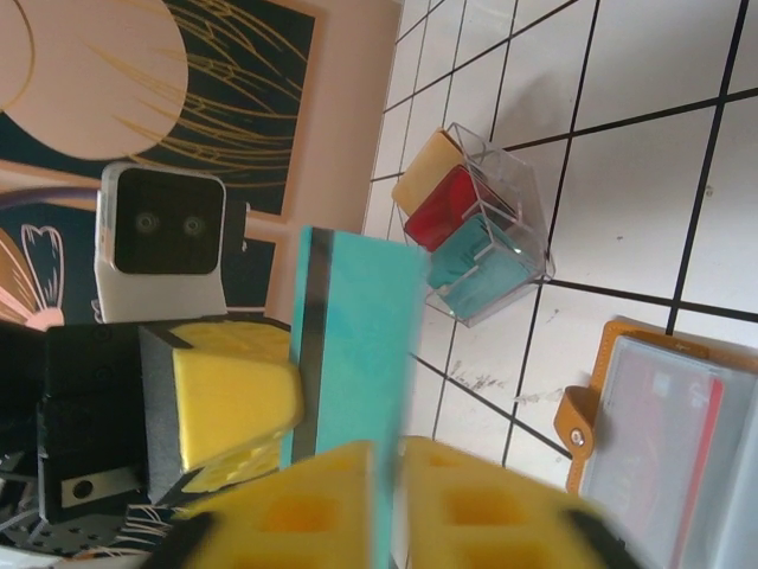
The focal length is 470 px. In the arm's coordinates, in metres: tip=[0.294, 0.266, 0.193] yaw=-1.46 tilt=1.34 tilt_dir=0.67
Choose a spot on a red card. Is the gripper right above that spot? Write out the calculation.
Red card: at (706, 438)
Spot straight below the gripper: right of the image
Error right in the image ≈ -0.042 m
Error up in the image ≈ 0.023 m
Image right, in the arm's axes = (cos(yaw), sin(yaw)) = (cos(-1.46), sin(-1.46)) = (0.111, -0.994)
Image up, in the arm's axes = (-sin(yaw), cos(yaw)) = (0.994, 0.111)
Move = error right · image right + error up · image up = -0.042 · (0.111, -0.994) + 0.023 · (0.994, 0.111) = (0.018, 0.044) m
Goal = tip + move = (0.294, 0.266) + (0.018, 0.044) = (0.312, 0.310) m
Distance to move = √(0.018² + 0.044²) = 0.048 m
Lined up (within 0.02 m)? 0.048 ≥ 0.02, so no
